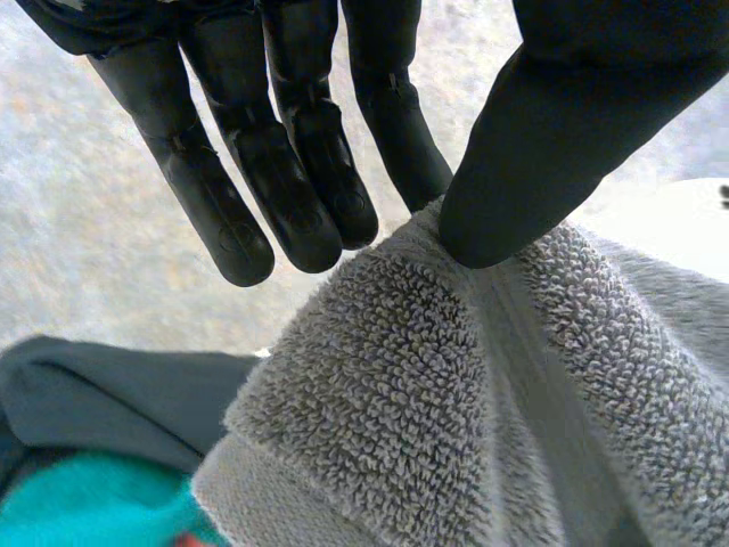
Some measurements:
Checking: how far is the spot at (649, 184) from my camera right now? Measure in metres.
0.873 metres, roughly.
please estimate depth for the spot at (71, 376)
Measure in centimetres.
That's 30.3 centimetres.
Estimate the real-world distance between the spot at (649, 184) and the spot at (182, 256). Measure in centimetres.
Close to 86.7 centimetres.
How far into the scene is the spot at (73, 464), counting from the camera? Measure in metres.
0.282 metres, roughly.
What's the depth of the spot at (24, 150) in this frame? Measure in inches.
It's about 21.4 inches away.
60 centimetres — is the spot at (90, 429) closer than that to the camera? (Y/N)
Y.
